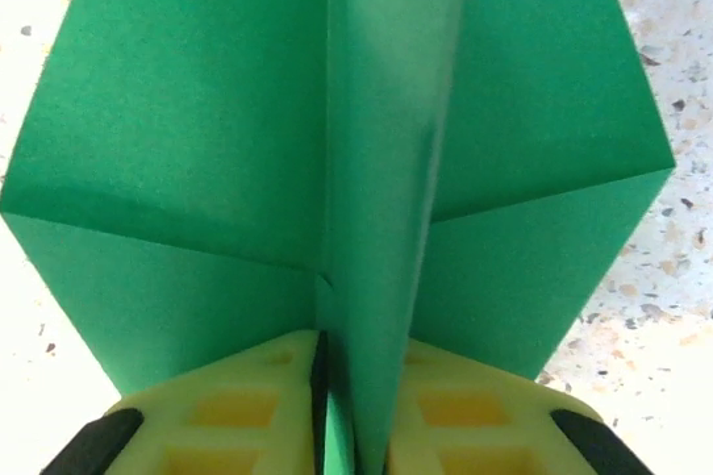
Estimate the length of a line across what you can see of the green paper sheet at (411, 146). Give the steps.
Real size ≈ 9.9 cm
Opposite edges: (68, 10), (628, 232)
Size in the image = sqrt((628 - 68)^2 + (232 - 10)^2) = 602 px
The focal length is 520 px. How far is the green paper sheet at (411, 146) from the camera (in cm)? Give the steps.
Depth = focal length * real size / size in the image = 520 * 9.9 / 602 = 8.6 cm
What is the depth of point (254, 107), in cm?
8.2
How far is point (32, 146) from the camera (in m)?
0.082
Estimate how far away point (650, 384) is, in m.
0.097
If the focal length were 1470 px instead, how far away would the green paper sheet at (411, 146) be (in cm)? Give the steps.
Depth = focal length * real size / size in the image = 1470 * 9.9 / 602 = 24.2 cm
